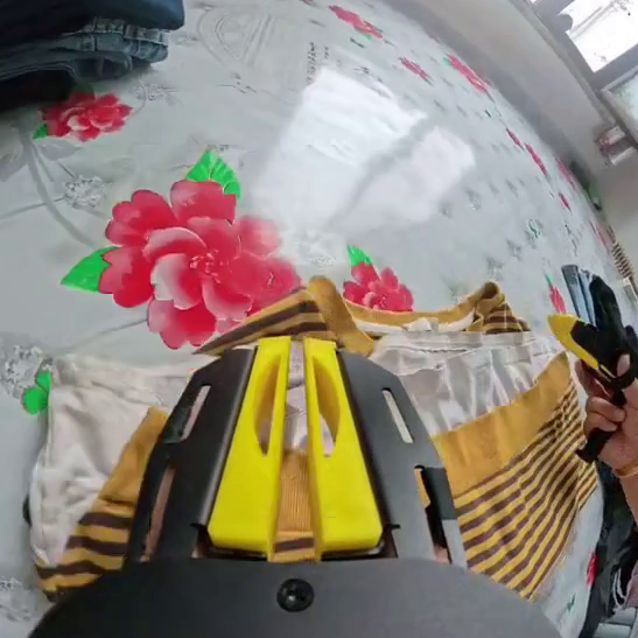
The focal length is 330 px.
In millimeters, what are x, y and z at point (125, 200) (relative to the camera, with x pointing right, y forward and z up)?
(-131, 193, 84)

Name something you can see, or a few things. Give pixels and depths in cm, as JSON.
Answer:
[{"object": "white flowered bed cover", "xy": [322, 121], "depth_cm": 33.0}, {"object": "yellow striped hoodie", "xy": [509, 460], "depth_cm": 27.1}]

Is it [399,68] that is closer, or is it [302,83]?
[302,83]

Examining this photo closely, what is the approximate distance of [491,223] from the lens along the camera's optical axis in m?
0.453

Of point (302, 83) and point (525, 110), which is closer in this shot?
point (302, 83)

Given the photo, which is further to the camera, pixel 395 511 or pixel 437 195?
pixel 437 195

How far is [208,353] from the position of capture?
0.185m

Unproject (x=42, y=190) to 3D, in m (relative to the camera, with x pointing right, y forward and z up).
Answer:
(-0.185, 0.164, 0.091)

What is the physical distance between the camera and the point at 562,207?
0.824 meters

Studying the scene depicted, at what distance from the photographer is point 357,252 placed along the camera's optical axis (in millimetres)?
280

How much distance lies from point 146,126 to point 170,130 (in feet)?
0.068

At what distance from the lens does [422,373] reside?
244 mm

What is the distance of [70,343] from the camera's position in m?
0.150

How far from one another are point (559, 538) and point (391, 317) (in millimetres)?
335

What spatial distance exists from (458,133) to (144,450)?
67.2 cm

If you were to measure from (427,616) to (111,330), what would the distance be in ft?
0.628

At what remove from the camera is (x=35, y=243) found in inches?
6.06

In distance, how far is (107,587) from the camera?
3.8cm
